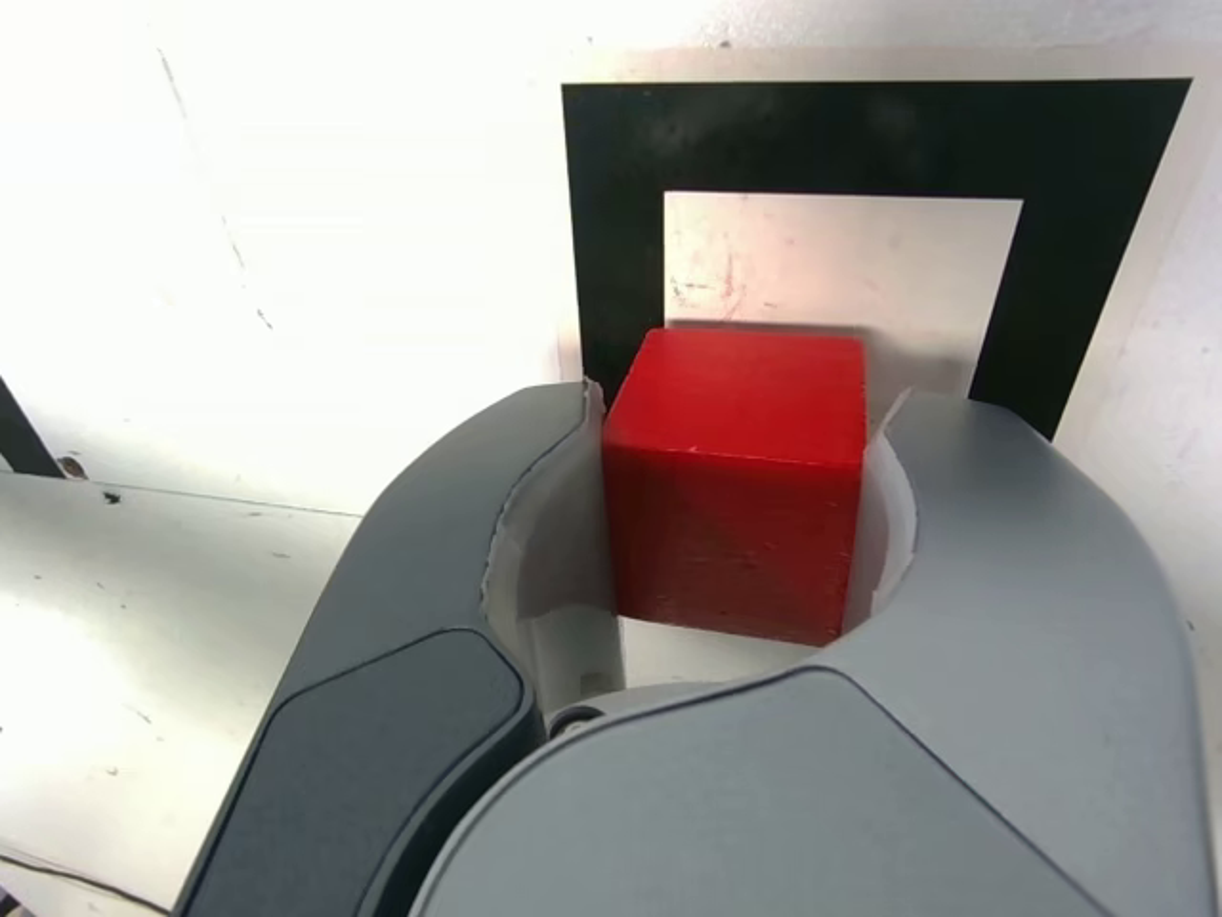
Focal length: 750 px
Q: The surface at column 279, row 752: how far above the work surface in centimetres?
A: About 10.8 centimetres
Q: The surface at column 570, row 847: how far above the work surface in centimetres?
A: About 11.3 centimetres
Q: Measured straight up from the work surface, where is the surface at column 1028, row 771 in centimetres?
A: About 10.2 centimetres
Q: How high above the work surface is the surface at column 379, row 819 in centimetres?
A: About 11.2 centimetres
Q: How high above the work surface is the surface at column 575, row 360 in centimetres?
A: About 0.0 centimetres
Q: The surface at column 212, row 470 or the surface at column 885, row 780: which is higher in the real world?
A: The surface at column 885, row 780
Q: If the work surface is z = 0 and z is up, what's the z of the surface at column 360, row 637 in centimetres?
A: About 9.5 centimetres
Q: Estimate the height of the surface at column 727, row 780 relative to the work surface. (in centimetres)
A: About 10.6 centimetres
